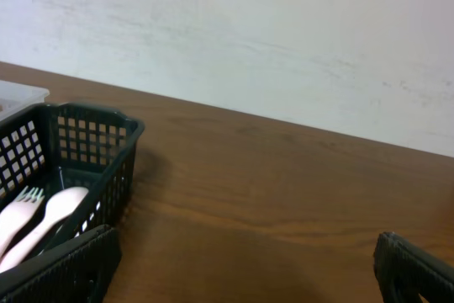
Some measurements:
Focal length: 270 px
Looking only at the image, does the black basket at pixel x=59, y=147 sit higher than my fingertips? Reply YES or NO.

YES

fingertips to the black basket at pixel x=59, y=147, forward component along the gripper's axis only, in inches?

9.0 inches

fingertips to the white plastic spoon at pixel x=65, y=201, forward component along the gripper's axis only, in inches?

6.5 inches

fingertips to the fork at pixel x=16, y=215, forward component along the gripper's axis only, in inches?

5.3 inches

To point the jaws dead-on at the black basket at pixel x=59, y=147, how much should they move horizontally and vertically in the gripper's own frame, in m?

left 0.229 metres, then down 0.064 metres

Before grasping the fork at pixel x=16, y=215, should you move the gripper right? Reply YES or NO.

NO

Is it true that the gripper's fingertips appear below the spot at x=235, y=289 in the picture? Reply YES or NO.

NO

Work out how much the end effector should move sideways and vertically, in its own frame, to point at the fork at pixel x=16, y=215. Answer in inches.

left 8.6 inches, then down 3.6 inches

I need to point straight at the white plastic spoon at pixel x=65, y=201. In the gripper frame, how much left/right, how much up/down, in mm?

left 192 millimetres, then down 98 millimetres

